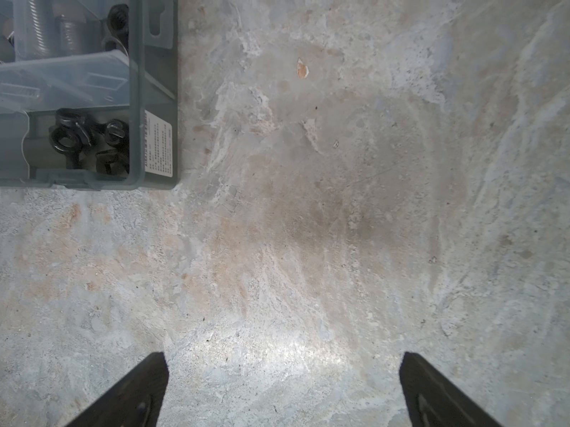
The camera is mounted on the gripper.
The white sticker: how far in front of the fingers, along the direction the hand points? Use m.
Answer:
0.109 m
Is the white sticker on the left or right of the gripper as seen in the photo?
Answer:
left
on the wrist cam picture how far up or down is the white sticker from where the fingers aim
Use m.
Answer:
up 0.072 m
